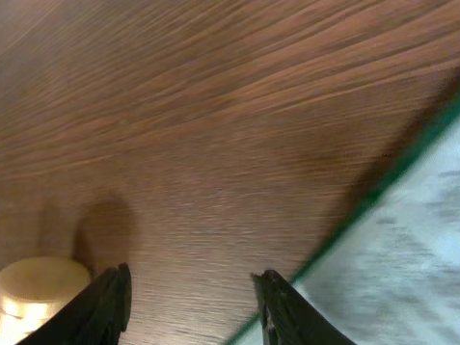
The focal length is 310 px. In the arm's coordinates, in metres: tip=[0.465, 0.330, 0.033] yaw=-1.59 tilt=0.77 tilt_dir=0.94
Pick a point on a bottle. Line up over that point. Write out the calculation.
Bottle: at (40, 282)
Where the gripper would land: (246, 259)
Error right in the picture ≈ -0.102 m
Error up in the picture ≈ -0.024 m
Picture right, in the arm's axes = (cos(yaw), sin(yaw)) = (cos(-1.59), sin(-1.59)) = (-0.019, -1.000)
Picture up, in the arm's axes = (-sin(yaw), cos(yaw)) = (1.000, -0.019)
Move = error right * picture right + error up * picture up = -0.102 * (-0.019, -1.000) + (-0.024) * (1.000, -0.019) = (-0.022, 0.102) m
Target = tip + move = (0.465, 0.330) + (-0.022, 0.102) = (0.443, 0.432) m
Distance to move = sqrt((-0.022)^2 + 0.102^2) = 0.104 m
Already lined up (within 0.02 m)? 0.104 >= 0.02, so no
